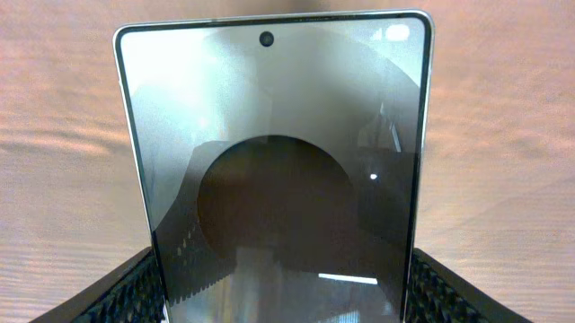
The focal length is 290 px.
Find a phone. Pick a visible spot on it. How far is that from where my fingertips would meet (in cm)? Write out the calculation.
Where the fingertips would meet: at (287, 265), depth ≈ 9.5 cm
Phone: at (276, 100), depth ≈ 7.3 cm
Forward = object depth - fingertip depth = 7.3 - 9.5 = -2.2 cm
Right of the fingertips ≈ -0.3 cm
Down from the fingertips ≈ -4.9 cm
Straight-line distance = √(forward² + right² + down²) = √((-2.2)² + (-0.3)² + (-4.9)²) = 5.4 cm
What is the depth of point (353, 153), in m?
0.075
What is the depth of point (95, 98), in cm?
20.9
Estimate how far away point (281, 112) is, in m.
0.074
